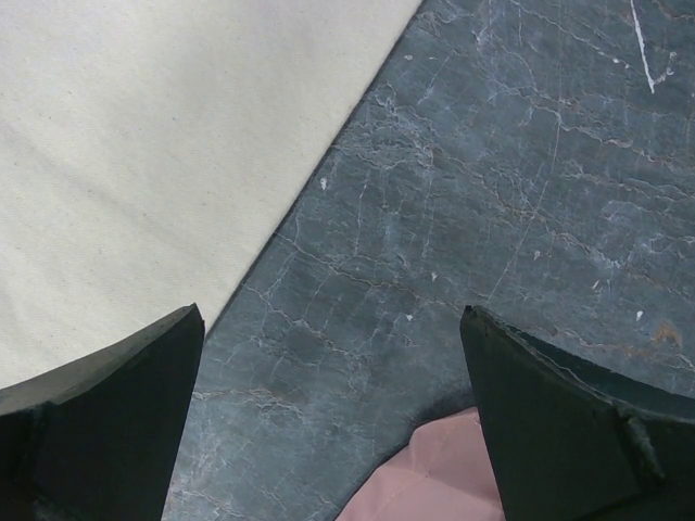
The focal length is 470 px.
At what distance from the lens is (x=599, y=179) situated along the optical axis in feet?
0.834

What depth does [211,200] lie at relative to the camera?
21.4 centimetres

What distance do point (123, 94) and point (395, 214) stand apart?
0.137 meters

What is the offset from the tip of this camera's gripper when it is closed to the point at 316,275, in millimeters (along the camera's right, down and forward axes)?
(-10, -10, 80)

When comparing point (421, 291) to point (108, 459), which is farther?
point (421, 291)

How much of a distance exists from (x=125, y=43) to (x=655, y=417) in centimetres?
22.9

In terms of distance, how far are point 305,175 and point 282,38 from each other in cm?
6.3

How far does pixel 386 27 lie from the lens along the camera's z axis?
0.223m

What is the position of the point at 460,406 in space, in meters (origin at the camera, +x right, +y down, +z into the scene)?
(0.060, 0.077, 0.248)

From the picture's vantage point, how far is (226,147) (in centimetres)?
21.4

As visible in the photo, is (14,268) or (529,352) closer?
(529,352)

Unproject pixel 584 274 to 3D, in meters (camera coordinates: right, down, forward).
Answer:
(0.128, 0.007, 0.256)

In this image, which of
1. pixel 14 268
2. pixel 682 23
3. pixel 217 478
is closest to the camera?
pixel 14 268

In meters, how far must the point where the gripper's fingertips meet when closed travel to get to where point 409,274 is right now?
0.097

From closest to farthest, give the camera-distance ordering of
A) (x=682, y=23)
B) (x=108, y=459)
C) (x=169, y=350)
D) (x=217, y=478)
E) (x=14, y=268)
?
(x=108, y=459), (x=169, y=350), (x=14, y=268), (x=217, y=478), (x=682, y=23)

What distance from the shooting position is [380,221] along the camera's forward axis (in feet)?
0.767

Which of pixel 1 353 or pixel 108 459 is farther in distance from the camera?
pixel 1 353

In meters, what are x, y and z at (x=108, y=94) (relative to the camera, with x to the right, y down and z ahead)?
(-0.106, -0.073, 0.203)

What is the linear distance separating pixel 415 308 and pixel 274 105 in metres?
0.120

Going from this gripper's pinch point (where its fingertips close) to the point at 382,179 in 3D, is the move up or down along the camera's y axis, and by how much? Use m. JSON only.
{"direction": "up", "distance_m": 0.057}

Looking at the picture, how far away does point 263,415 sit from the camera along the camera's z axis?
0.229m

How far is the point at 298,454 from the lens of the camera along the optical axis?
0.767 feet

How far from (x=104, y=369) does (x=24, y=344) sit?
149mm

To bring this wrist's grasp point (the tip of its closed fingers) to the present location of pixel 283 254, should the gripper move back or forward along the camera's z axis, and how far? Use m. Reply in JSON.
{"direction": "forward", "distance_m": 0.077}

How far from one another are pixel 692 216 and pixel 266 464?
0.267m

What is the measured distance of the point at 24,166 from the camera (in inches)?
7.84

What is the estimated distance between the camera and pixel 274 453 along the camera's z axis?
23.2 cm
